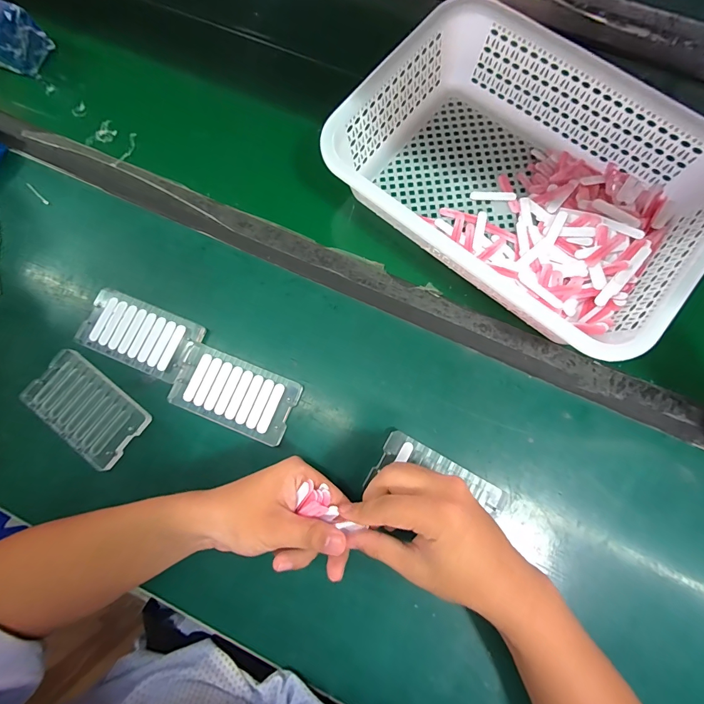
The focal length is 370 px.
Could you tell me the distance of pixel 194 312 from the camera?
411 millimetres

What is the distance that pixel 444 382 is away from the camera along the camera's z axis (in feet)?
1.251

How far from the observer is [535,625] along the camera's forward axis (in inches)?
10.18

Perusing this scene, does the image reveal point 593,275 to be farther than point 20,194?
No

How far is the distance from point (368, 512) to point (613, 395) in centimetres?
28.3

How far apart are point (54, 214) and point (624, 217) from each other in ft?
2.095

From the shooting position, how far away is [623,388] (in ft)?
1.236

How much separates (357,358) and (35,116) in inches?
22.27

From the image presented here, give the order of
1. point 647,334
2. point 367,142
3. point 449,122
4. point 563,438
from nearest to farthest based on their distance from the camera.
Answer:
point 647,334
point 563,438
point 367,142
point 449,122

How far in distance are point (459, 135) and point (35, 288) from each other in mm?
525

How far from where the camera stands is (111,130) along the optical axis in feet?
1.506

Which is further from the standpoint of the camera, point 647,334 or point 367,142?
point 367,142

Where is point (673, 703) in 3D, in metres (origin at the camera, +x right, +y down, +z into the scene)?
(0.282, 0.308, 0.324)

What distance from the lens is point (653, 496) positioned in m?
0.357

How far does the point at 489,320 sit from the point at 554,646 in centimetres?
27.7

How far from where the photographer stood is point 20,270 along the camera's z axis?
418 millimetres

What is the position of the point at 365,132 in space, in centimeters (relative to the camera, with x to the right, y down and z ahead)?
(1.5, -24.0, 40.0)

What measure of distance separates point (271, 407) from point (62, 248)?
1.029 feet

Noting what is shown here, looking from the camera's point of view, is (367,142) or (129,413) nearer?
(129,413)

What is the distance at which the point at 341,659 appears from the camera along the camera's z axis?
0.334m

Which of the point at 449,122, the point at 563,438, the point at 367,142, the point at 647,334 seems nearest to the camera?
the point at 647,334

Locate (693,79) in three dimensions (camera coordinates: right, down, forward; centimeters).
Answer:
(43.1, -34.4, 46.3)

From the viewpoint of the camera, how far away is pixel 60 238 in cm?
42.7
